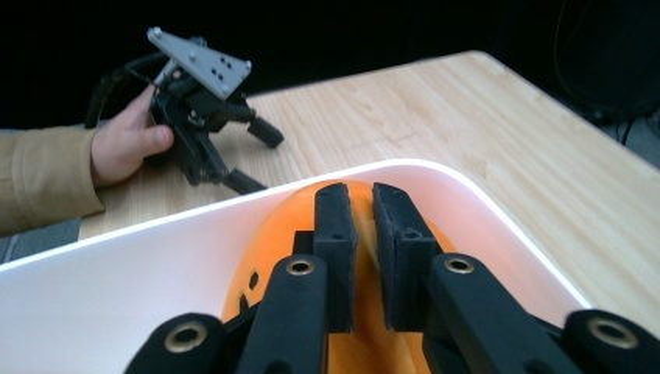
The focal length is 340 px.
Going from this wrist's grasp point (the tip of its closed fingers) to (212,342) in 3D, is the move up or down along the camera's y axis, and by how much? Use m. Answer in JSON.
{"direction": "down", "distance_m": 0.017}

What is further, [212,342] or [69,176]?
[69,176]

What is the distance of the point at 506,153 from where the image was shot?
39.0cm

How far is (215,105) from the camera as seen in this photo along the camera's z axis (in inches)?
12.13

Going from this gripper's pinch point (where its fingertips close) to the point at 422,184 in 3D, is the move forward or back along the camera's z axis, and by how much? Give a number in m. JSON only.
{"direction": "forward", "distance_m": 0.064}

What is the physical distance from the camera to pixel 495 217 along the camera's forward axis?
0.148m

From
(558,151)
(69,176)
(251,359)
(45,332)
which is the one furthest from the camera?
(558,151)

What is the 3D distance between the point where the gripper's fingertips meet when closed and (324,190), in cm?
1.4

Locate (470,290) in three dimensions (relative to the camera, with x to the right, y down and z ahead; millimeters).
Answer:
(27, 19, 63)

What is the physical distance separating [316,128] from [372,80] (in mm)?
137

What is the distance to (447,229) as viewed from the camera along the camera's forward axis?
18.0 cm

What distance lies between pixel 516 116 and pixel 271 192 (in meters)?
0.396

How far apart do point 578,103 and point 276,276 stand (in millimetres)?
1731

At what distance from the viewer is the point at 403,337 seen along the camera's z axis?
0.284 feet

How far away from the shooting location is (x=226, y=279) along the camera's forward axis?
0.191 metres

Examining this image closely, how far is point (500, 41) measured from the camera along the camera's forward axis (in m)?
1.385

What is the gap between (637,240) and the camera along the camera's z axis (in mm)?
308

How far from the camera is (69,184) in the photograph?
309 mm

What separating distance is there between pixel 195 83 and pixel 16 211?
0.664 feet

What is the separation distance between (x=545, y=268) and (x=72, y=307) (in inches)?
8.39

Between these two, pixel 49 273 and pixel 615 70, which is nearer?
pixel 49 273

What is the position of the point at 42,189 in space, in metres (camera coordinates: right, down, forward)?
(-0.258, 0.001, 0.303)

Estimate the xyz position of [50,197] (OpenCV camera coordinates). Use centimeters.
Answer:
(-25.4, 0.8, 30.7)

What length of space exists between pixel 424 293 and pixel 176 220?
11.8 cm

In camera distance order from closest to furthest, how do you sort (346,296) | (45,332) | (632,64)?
(346,296) < (45,332) < (632,64)

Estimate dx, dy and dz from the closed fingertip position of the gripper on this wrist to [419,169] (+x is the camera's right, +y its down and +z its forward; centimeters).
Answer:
(3.7, -1.8, 5.9)
